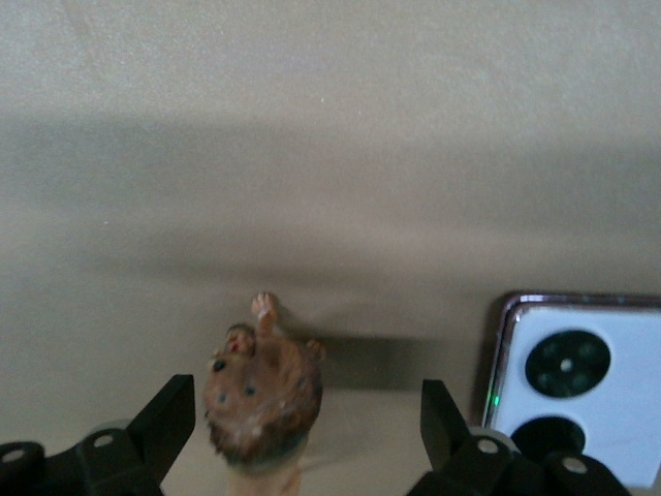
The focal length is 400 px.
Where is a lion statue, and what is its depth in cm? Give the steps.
Pixel: (261, 398)
Edge pixels: (206, 384), (319, 409)
Apparent size = √((319 - 206)² + (409 - 384)²) = 116 px
Physical size ≈ 3.6 cm
Depth = focal length · physical size / apparent size = 400 · 3.6 / 116 = 12.4 cm
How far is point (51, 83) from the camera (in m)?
0.139
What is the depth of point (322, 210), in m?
0.149
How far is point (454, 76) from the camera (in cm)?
13.2
